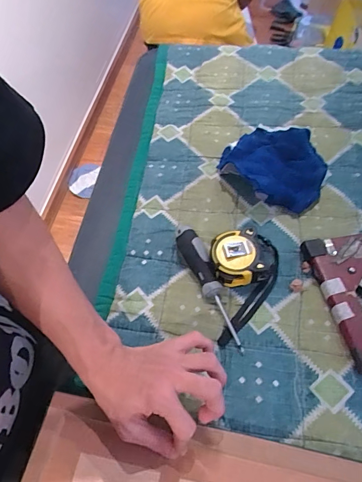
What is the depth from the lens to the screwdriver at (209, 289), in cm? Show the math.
Edge pixels: (176, 233), (243, 351)
Real size across the view ≈ 16.4 cm
Size in the image = sqrt((243 - 176)^2 + (351 - 233)^2) = 136 px
Focal length ≈ 380 px
Distance = focal length * real size / size in the image = 380 * 16.4 / 136 = 45.8 cm
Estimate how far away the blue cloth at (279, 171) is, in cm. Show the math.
Edge pixels: (217, 168), (327, 168)
Real size across the view ≈ 15.7 cm
Size in the image = 327 - 217 = 110 px
Distance = focal length * real size / size in the image = 380 * 15.7 / 110 = 54.2 cm
